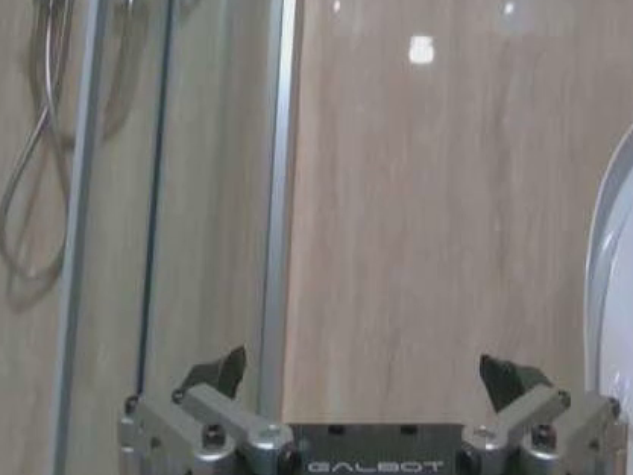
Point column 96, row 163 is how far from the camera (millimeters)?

383 millimeters.

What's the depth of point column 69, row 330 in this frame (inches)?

14.5 inches.

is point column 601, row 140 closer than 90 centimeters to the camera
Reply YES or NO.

YES.

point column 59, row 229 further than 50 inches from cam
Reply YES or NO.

NO.

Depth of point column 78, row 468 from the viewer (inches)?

15.1 inches.

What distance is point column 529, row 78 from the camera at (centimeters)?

69.7 centimeters.

